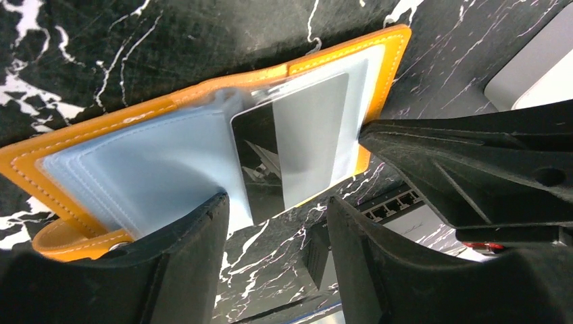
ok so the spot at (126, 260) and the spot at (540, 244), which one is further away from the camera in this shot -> The spot at (540, 244)
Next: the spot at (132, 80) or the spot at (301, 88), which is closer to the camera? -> The spot at (132, 80)
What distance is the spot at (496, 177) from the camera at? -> 5.5 in
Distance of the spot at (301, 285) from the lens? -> 13.8 in
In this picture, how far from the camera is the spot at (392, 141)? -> 5.8 in
